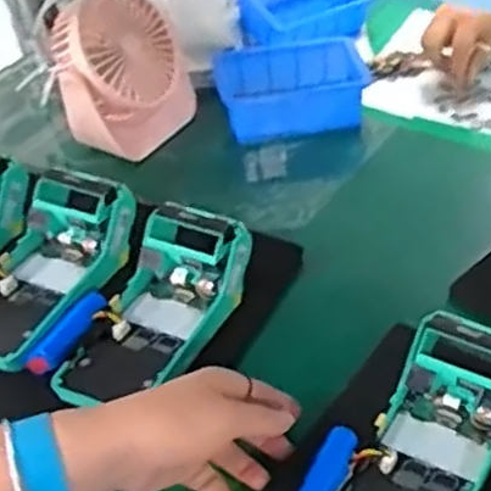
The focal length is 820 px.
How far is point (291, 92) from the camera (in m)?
0.806
